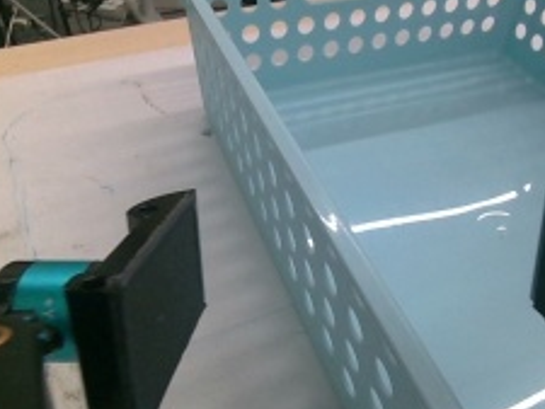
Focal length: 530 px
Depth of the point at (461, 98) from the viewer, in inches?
Approx. 11.7 inches.
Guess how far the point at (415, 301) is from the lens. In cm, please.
Approx. 19.9 centimetres.
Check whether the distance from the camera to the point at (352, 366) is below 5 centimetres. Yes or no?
No.
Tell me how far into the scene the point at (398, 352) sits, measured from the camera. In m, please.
Approx. 0.080 metres.
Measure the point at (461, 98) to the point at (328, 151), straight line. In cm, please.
Approx. 9.4 centimetres.
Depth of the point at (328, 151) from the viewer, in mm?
Approx. 265 millimetres.
